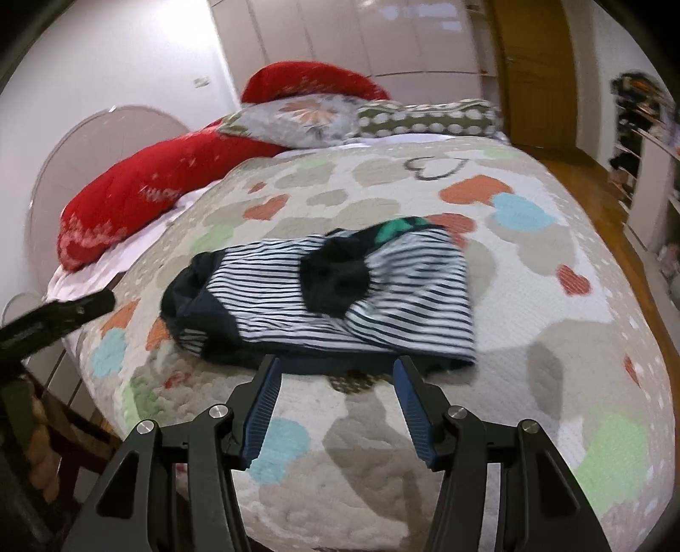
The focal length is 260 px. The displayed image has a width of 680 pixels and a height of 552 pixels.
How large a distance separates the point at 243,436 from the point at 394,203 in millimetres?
347

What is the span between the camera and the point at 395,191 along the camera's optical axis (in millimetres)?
372

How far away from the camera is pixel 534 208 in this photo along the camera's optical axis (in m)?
0.26

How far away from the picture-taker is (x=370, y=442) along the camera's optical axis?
14.4 centimetres

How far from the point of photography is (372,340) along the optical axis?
0.584 ft

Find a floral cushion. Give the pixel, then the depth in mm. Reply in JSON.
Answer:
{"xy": [298, 119], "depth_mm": 648}

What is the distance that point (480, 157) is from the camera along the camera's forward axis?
1.346ft

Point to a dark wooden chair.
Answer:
(38,446)

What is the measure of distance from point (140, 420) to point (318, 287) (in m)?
0.23

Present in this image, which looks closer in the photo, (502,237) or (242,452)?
(242,452)

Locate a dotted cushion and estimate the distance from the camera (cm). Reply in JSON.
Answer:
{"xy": [425, 119], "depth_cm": 56.0}

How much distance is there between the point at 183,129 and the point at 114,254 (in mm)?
1463

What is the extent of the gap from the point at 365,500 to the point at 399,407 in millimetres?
66

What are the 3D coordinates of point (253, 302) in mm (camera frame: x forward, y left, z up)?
(248, 81, -11)

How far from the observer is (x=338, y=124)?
2.273ft

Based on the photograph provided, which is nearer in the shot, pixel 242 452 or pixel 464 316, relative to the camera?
pixel 242 452

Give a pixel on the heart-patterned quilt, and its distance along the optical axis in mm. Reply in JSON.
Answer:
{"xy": [531, 297], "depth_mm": 186}

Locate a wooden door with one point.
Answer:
[536,72]

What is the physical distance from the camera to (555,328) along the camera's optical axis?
0.518ft

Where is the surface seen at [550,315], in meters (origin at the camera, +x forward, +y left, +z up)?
(0.168, -0.184, -0.020)

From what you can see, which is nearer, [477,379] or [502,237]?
[477,379]

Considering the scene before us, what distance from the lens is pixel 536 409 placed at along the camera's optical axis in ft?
0.41
